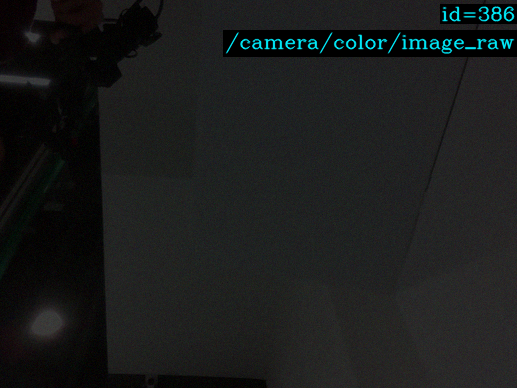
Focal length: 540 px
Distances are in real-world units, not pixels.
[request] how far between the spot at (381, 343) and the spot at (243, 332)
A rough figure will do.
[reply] 132 cm
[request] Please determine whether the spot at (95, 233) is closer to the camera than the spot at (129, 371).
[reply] no
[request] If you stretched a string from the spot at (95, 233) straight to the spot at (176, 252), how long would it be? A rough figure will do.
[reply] 301 cm
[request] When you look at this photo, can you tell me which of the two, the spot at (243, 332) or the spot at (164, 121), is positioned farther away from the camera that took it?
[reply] the spot at (243, 332)
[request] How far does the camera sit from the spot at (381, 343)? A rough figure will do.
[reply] 103 cm
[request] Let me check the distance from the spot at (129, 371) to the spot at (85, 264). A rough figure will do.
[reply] 226 cm
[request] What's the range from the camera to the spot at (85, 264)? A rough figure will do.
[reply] 448 cm
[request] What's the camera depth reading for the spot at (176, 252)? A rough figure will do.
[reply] 207 cm
